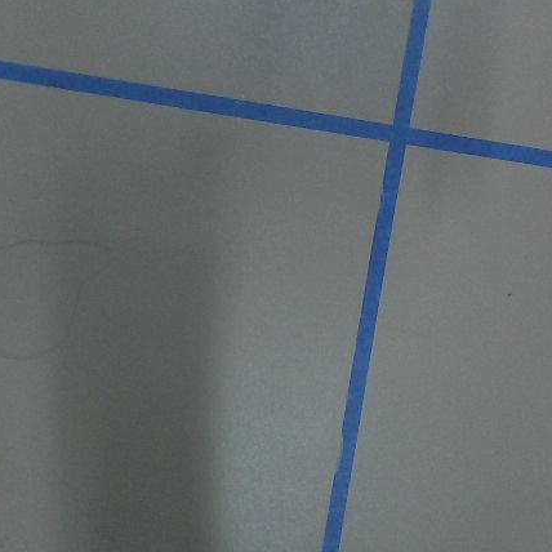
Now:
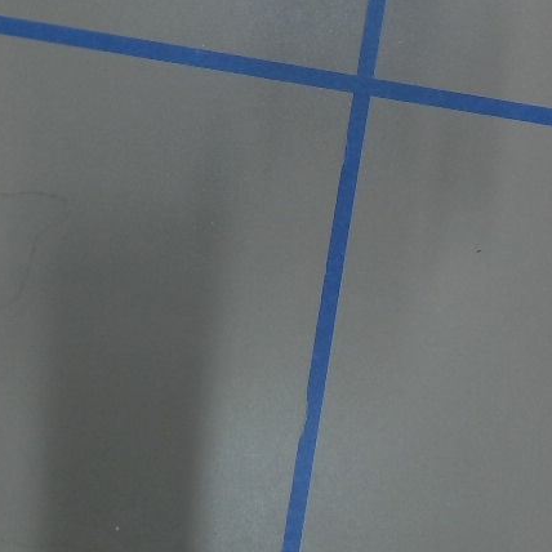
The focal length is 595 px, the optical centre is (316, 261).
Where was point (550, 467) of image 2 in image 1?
out of view
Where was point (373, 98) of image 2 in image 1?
[409, 147]
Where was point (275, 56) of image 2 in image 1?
[313, 106]
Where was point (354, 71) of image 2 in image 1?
[390, 121]
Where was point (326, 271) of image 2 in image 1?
[362, 315]
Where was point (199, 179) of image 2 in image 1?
[239, 227]
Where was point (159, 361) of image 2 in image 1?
[201, 402]
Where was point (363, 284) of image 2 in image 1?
[397, 327]
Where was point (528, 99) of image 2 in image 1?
out of view
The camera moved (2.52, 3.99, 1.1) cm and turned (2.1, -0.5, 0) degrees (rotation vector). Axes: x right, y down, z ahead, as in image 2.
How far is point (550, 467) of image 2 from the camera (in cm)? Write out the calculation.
Match in image 1: out of view, so can't triangulate
Depth: about 35.8 cm
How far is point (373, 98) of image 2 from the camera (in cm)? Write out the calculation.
Match in image 1: (409, 147)
Lens distortion: small
With the camera's turn undone = (409, 147) rotated by (-2.1, 0.5, 0) degrees = (414, 169)
Disparity in y = 169 - 98 = 71 px
Pixels from centre = 169 - 261 = -92 px
Depth = (focal length * move down - pixels from centre * move ahead) / disparity = (595 * 3.99 - (-92) * 1.1) / 71 = (2374.05 - (-101.2)) / 71 = 2475.25 / 71 = 34.9 cm
